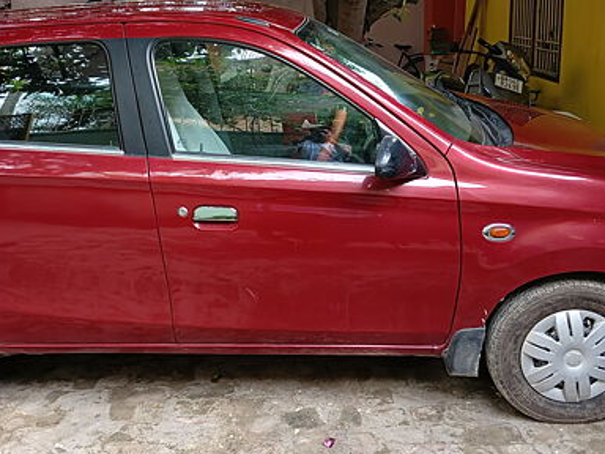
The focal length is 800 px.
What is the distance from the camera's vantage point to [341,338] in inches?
133

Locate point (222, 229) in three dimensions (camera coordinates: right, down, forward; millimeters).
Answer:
(-320, 9, 3188)

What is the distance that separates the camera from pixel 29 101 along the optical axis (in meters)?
3.23

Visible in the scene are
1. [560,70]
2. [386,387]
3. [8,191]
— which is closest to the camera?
[8,191]

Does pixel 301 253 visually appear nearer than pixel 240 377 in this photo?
Yes

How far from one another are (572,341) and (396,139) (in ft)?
3.55

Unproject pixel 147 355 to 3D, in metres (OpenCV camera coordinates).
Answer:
(-0.80, 0.66, 4.07)

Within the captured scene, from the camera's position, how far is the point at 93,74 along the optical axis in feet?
10.5

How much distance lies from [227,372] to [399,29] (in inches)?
344

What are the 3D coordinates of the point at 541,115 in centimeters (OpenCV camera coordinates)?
(120, -56, 411)

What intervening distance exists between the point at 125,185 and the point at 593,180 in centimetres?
184

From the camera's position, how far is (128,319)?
3.37 metres

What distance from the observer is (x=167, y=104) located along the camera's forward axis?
10.5 feet

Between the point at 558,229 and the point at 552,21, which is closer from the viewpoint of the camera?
the point at 558,229

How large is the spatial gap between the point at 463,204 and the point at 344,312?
66cm

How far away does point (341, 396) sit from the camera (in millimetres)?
3664

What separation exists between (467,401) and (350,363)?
599 mm

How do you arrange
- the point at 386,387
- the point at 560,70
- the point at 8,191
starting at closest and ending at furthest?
the point at 8,191 < the point at 386,387 < the point at 560,70

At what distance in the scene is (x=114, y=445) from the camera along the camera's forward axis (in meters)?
3.31

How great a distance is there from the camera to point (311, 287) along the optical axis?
3277 mm

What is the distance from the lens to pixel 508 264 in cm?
322

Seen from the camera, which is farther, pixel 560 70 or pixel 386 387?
pixel 560 70

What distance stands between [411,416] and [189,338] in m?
1.01
